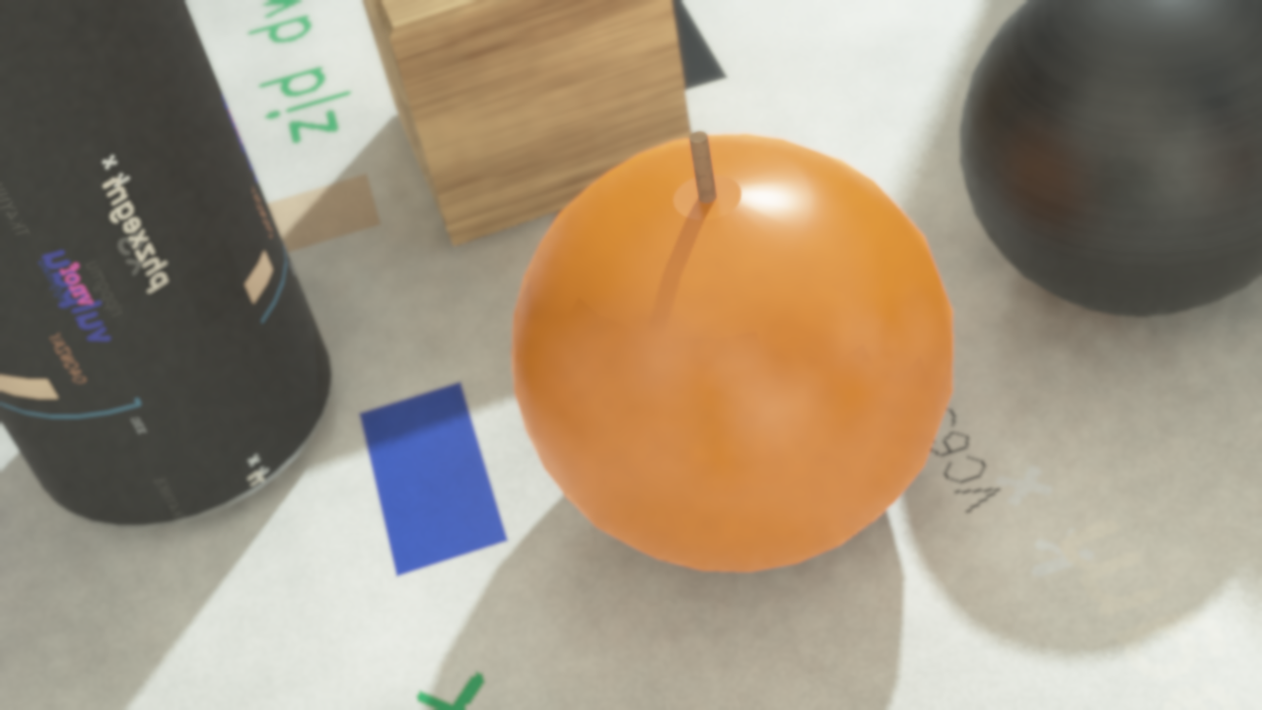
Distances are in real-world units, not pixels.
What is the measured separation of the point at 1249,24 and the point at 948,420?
0.074 meters

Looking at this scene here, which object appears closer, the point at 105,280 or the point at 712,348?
the point at 712,348

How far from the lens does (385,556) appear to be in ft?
0.840

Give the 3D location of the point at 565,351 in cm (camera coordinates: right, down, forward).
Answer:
(-0.9, 0.0, 21.3)

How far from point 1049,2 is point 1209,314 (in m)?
0.060

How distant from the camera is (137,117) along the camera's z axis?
0.715ft

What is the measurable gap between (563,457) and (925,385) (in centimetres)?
4.9

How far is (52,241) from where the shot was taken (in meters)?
0.220

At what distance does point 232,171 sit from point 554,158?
0.075m

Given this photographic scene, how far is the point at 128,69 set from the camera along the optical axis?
214 mm

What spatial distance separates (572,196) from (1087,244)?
105 mm

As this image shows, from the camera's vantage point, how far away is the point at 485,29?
0.277m

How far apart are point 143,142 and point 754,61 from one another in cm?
14.9

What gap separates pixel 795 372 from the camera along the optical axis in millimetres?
204

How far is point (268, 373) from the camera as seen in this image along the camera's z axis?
0.256 m

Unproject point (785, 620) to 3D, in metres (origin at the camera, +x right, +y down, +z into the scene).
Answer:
(0.023, 0.039, 0.236)

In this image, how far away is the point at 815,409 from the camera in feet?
0.675

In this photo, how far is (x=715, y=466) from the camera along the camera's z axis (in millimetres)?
207

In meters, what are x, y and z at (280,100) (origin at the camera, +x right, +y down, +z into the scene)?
(-0.076, -0.055, 0.350)

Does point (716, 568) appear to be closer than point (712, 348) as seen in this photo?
No
